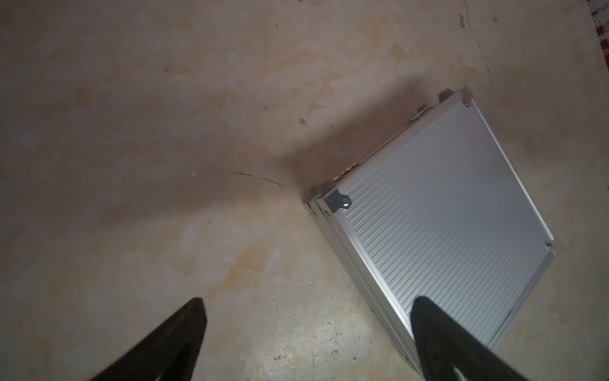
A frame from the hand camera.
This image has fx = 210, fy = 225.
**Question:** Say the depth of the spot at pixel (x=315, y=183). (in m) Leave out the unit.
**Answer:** 0.237

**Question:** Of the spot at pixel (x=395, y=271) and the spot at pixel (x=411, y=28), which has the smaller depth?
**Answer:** spot at pixel (x=395, y=271)

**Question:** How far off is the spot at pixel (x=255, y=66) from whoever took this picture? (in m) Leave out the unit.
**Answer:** 0.237

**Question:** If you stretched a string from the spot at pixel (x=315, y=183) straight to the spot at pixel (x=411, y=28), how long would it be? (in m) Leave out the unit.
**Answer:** 0.264

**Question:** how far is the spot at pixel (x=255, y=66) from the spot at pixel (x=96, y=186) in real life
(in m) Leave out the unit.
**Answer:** 0.185

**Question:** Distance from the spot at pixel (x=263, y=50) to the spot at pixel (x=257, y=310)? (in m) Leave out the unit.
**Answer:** 0.259

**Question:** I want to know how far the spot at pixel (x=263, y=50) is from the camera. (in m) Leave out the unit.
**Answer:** 0.242

